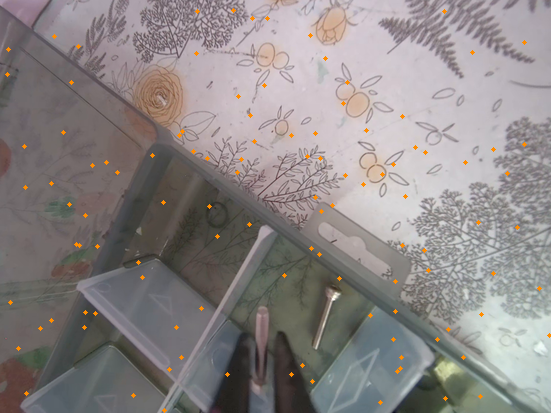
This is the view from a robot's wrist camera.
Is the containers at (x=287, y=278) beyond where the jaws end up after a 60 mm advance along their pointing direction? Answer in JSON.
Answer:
{"value": false}
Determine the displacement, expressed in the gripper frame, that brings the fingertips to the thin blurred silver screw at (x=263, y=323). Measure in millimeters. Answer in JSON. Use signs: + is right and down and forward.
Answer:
{"right_mm": -1, "down_mm": -4, "forward_mm": 4}
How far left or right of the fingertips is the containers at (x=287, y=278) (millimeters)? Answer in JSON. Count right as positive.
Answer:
{"right_mm": 13}
